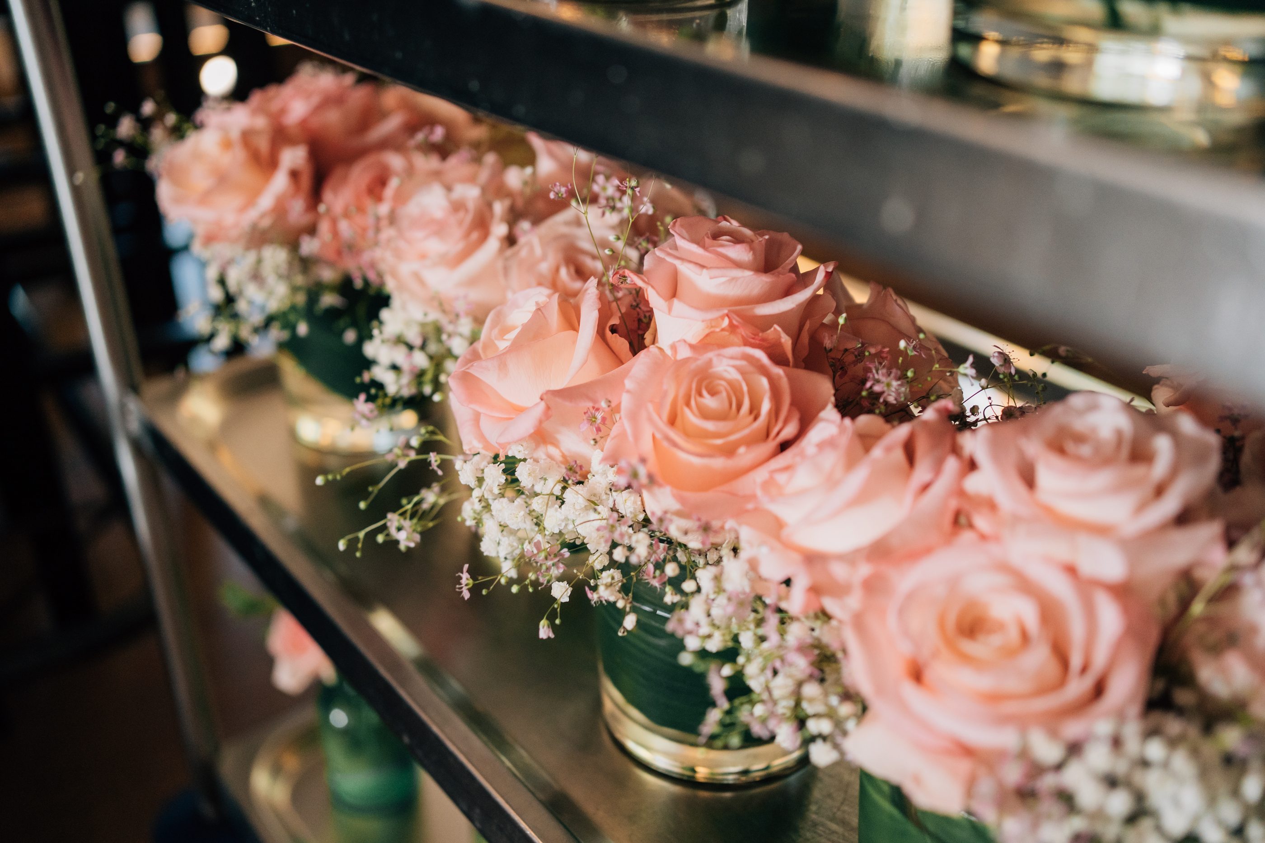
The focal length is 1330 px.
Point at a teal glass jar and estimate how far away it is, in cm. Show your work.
Pixel: (671, 700)
Endpoints: (597, 609), (742, 781)
Size in pixels = sqrt((742 - 597)^2 + (781 - 609)^2) = 225 px
Physical size ≈ 8.8 cm
Depth = focal length * physical size / size in pixels = 1330 * 8.8 / 225 = 52.0 cm
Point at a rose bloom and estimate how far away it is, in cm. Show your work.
Pixel: (987, 663)
Endpoints: (865, 700), (1149, 614)
Size in pixels = sqrt((1149 - 865)^2 + (700 - 614)^2) = 297 px
Physical size ≈ 7.9 cm
Depth = focal length * physical size / size in pixels = 1330 * 7.9 / 297 = 35.4 cm
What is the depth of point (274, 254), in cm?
68.7
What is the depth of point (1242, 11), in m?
0.343
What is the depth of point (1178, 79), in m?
0.340
